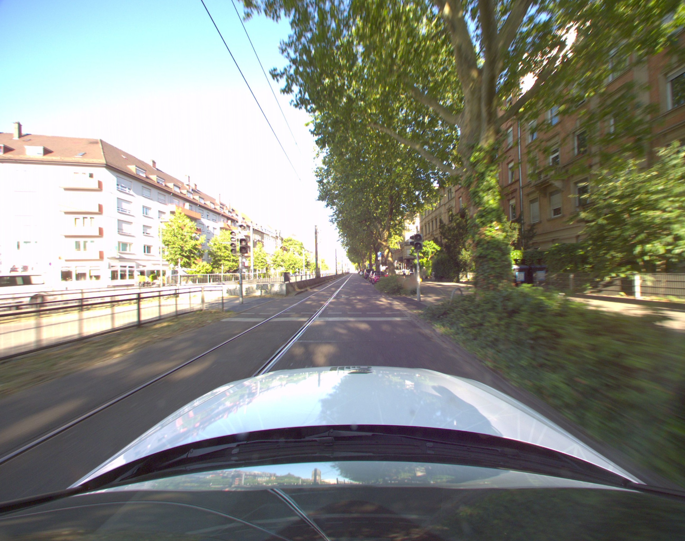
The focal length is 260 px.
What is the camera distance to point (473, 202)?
6.52 m

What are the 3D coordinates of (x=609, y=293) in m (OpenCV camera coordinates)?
(10.73, 0.97, 10.51)

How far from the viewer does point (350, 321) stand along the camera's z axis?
7121mm

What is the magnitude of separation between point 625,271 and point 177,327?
14165 mm

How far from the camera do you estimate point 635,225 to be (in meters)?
8.25

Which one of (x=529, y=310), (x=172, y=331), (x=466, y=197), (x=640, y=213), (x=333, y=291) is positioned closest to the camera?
(x=529, y=310)

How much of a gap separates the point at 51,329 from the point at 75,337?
5.63 ft

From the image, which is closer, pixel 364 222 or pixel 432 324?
pixel 432 324

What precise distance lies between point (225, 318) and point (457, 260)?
20.1 m

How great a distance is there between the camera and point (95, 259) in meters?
31.8

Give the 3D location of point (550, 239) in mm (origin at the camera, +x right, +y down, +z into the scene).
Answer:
(15985, -2308, 20206)

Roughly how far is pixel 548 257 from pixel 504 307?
11035 millimetres

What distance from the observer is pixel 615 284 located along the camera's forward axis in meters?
11.4

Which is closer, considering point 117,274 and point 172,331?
point 172,331

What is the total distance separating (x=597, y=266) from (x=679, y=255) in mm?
2397

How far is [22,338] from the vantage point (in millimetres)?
5126

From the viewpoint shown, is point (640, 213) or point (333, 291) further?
point (333, 291)

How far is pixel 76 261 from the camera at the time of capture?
3141 cm

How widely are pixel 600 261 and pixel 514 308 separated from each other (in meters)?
8.77

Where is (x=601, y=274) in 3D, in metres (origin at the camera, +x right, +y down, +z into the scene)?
(9.87, 0.21, 9.94)

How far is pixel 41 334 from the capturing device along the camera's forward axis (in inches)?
220

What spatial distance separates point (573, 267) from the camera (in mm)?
11537

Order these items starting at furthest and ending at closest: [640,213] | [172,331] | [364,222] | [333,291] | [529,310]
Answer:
[364,222] > [333,291] > [640,213] > [172,331] > [529,310]
